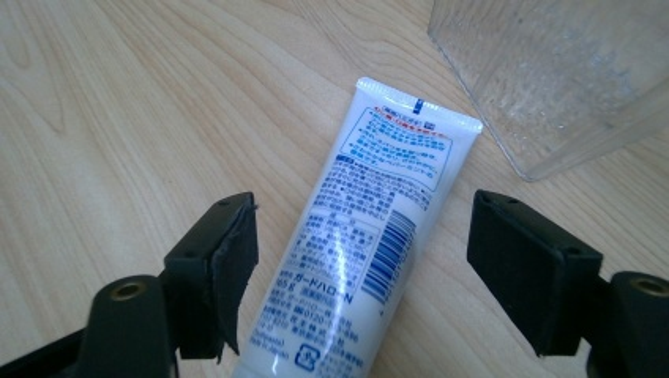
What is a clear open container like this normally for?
Holding or storing small items
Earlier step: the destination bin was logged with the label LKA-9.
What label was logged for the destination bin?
The destination bin was logged with the label LKA-9.
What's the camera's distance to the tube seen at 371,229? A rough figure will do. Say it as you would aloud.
one hundred nineteen millimetres
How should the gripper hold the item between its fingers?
Grip it gently across its narrow width so the contents aren't squeezed out.
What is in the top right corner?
It is a clear plastic container, only partly in view.
